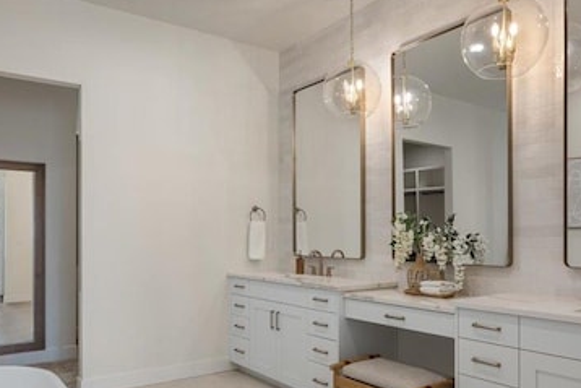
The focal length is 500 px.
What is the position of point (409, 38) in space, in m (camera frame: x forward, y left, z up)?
(3.66, -0.86, 1.11)

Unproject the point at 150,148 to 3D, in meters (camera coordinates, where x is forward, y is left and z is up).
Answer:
(4.33, 1.19, 0.38)

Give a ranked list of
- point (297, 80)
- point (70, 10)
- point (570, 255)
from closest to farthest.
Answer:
point (570, 255), point (70, 10), point (297, 80)

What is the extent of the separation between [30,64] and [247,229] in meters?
2.23

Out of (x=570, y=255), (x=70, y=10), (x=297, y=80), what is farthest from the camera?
(x=297, y=80)

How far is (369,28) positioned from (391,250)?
5.84ft

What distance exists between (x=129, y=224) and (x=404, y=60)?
253 cm

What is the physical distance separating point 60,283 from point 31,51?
2.44 meters

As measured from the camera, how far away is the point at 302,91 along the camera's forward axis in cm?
477

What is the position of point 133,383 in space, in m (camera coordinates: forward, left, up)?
(4.06, 1.30, -1.58)

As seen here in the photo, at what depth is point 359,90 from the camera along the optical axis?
3706mm

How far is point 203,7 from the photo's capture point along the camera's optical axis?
4.16 m

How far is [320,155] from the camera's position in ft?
14.6

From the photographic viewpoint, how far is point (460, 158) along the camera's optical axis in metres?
3.25

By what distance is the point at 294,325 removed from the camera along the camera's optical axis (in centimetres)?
371

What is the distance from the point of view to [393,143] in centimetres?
373

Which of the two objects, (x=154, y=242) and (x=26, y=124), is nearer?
(x=154, y=242)

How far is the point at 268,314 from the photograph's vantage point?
158 inches

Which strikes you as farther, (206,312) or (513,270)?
(206,312)

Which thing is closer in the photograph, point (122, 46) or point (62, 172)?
point (122, 46)

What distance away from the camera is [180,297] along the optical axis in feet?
14.3

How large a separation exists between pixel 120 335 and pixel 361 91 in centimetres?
272

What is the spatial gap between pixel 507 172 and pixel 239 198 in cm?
257
